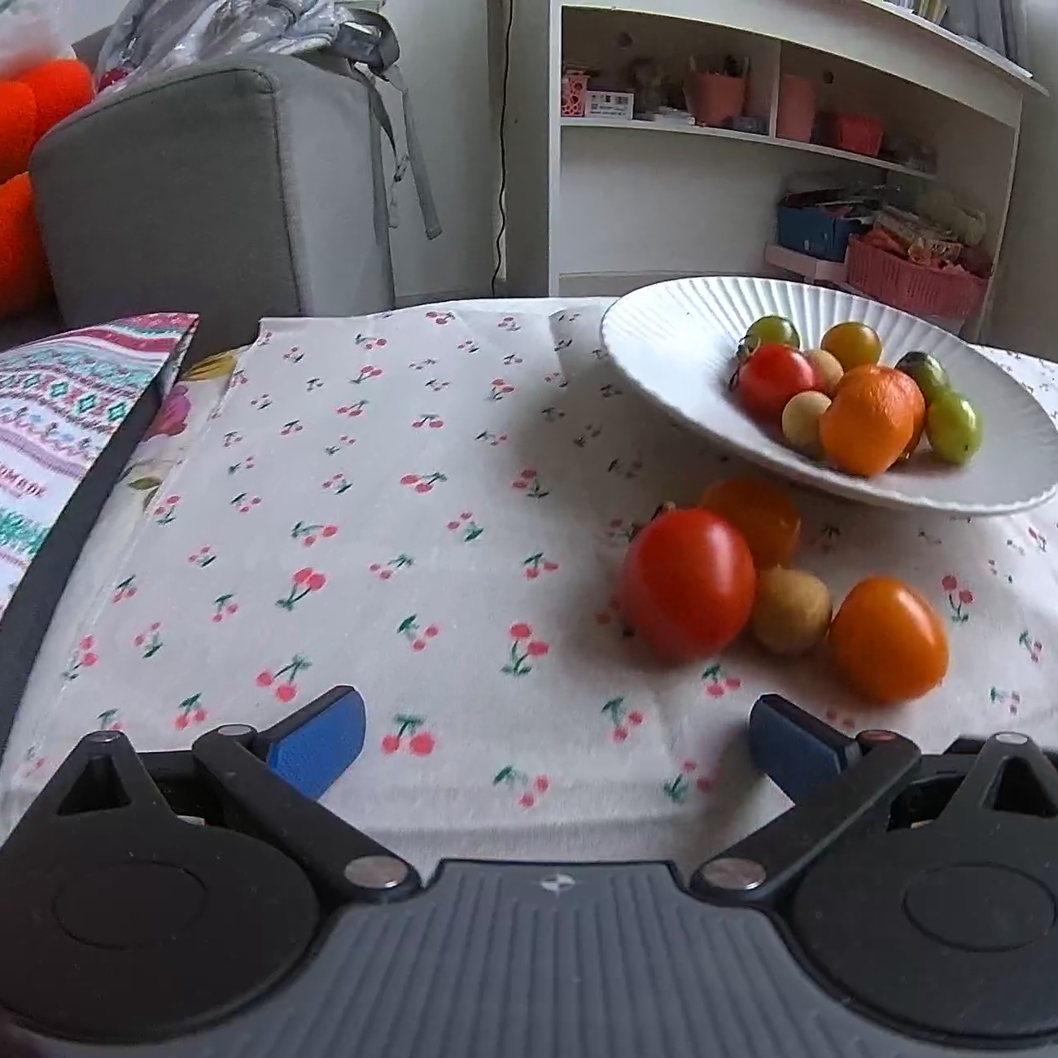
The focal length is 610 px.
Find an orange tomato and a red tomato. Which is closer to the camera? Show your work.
Orange tomato: pixel (762, 512), depth ≈ 18.5 cm
Red tomato: pixel (689, 567), depth ≈ 15.3 cm
Depths: 15.3 < 18.5
Closer to the camera: red tomato
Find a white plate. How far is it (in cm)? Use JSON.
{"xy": [671, 336], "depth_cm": 26.6}
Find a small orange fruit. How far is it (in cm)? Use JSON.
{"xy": [889, 644], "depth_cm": 14.2}
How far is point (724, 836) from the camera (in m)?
0.130
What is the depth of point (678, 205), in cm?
117.0
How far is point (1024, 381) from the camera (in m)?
0.349
